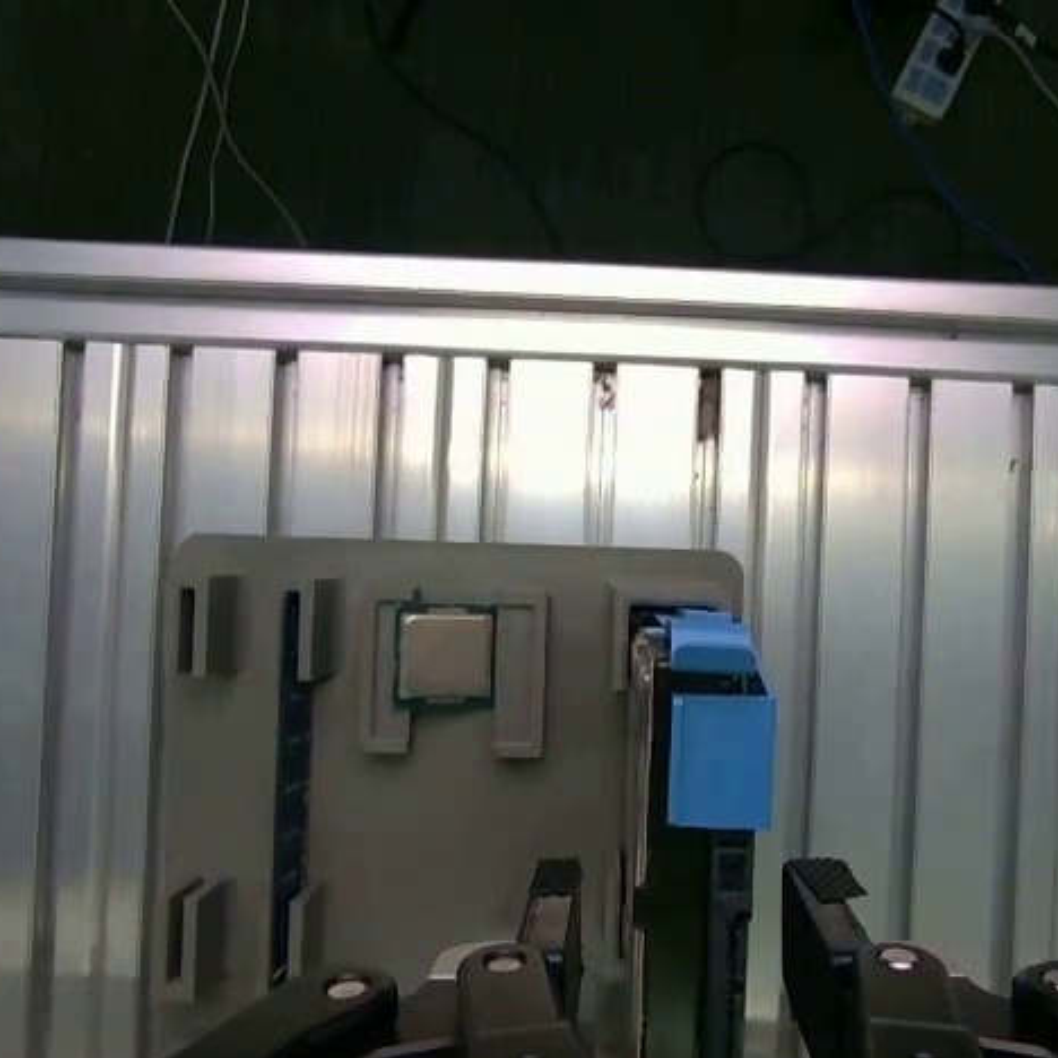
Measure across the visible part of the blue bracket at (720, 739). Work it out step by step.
True size ~ 4.3 cm
Edge pixels: (718, 610), (723, 827)
Apparent size = sqrt((723 - 718)**2 + (827 - 610)**2) = 217 px
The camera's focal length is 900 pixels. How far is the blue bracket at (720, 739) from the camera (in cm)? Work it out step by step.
Depth = focal length * true size / apparent size = 900 * 4.3 / 217 = 17.8 cm
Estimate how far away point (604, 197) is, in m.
1.18
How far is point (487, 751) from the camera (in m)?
0.33
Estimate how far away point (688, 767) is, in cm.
17.7
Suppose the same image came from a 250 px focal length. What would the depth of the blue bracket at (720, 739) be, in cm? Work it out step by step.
Depth = focal length * true size / apparent size = 250 * 4.3 / 217 = 5.0 cm
